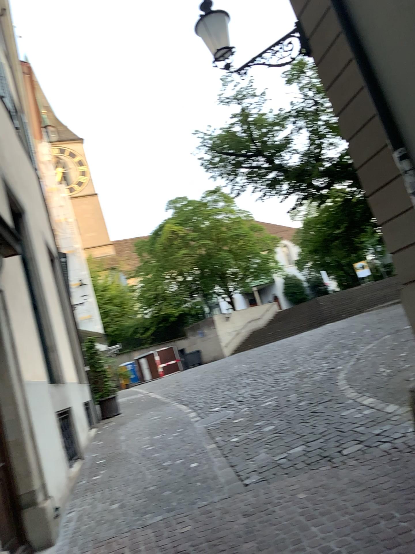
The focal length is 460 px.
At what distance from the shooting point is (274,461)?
15.3ft

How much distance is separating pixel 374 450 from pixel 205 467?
1.76 m

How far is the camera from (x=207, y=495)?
14.0ft

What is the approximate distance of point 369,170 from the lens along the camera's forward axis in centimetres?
459

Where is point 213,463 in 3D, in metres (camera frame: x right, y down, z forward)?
(0.06, 2.03, 4.98)

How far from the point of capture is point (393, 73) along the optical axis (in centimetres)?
385

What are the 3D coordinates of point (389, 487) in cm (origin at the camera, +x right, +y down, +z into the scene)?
(135, 158, 344)

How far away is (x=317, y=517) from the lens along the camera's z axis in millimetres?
3266

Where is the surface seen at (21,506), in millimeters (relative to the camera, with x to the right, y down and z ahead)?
(-1702, 2104, 4203)

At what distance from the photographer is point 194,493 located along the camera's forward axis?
4383mm

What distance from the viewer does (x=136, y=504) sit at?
445cm

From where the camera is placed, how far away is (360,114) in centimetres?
448

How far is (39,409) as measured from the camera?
186 inches

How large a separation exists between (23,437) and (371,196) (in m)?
4.16
